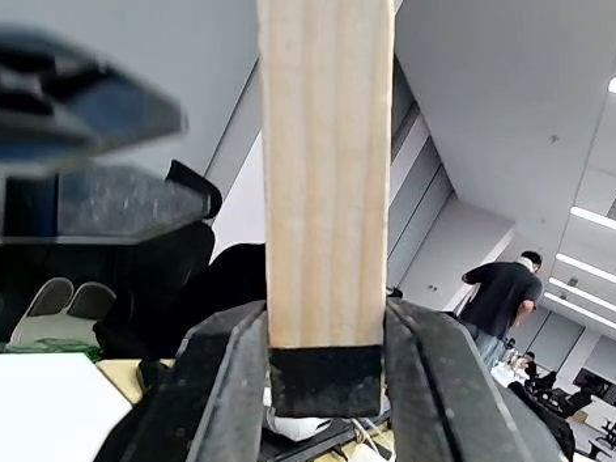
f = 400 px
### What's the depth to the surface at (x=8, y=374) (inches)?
Close to 20 inches.

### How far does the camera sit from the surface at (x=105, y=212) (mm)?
The camera is 151 millimeters from the surface at (x=105, y=212).

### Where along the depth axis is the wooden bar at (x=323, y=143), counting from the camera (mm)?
Estimated at 93 millimeters.

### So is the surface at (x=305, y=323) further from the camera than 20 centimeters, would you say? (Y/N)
N

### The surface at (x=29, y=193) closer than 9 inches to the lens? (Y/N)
Y

